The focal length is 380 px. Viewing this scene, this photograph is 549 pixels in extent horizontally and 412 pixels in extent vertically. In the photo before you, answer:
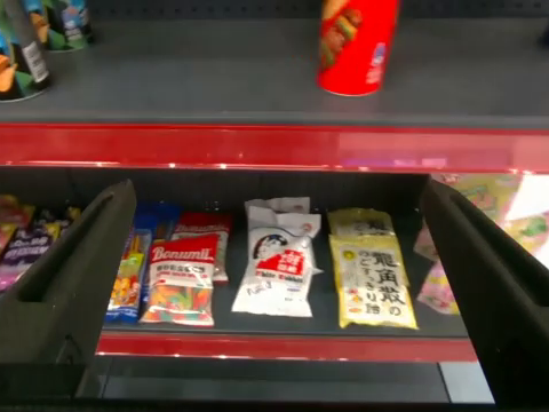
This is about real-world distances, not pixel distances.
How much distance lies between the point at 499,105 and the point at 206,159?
27.6 cm

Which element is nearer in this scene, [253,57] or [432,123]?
[432,123]

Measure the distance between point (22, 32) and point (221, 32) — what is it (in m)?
0.25

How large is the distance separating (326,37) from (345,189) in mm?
497

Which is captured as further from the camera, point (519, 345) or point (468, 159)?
point (468, 159)

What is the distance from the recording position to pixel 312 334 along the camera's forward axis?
64.6cm

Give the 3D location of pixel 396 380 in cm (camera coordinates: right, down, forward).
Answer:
(32.6, 47.1, 103.9)

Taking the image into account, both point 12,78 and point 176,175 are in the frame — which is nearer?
point 12,78

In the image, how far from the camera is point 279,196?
828 mm

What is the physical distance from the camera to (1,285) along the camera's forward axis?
26.47 inches

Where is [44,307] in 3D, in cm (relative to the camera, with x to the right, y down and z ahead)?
(-4.5, 2.0, 7.0)

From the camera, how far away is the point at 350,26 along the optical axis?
333 millimetres

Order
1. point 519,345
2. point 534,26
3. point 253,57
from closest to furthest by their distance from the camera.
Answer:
point 519,345 < point 253,57 < point 534,26

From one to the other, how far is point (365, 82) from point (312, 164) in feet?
0.33

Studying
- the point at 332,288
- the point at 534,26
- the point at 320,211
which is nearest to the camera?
the point at 534,26

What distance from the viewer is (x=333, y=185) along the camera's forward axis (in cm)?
82.0

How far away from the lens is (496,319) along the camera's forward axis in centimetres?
8.6

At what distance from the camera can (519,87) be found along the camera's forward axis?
0.40 metres

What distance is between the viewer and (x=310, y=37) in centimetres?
50.6

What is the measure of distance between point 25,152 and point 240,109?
21.3 centimetres

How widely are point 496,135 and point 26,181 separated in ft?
2.83

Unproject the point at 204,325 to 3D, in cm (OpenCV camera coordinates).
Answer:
(-12.2, 20.7, 64.3)

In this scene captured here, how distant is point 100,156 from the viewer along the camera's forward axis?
347 mm
